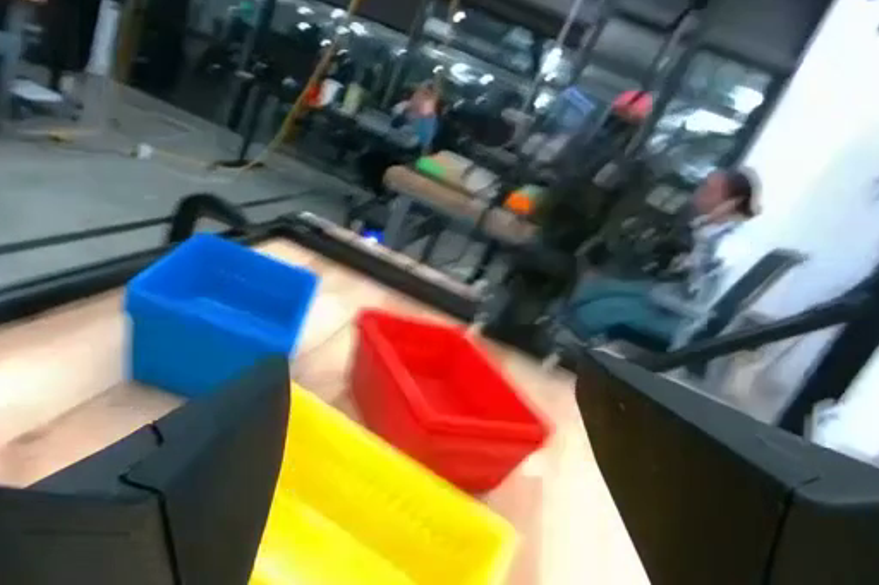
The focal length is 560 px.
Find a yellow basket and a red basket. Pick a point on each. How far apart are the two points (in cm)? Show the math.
Yellow basket: at (378, 500), depth ≈ 30.0 cm
Red basket: at (440, 388), depth ≈ 51.6 cm
Offset in the image plane ≈ 5.9 cm
Depth offset = 51.6 − 30.0 = 21.6 cm
Distance = √(offset in the image plane² + depth offset²) = √(5.9² + 21.6²) = 22.4 cm
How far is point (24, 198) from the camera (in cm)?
279.1
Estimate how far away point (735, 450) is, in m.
0.065
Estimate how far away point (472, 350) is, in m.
0.500
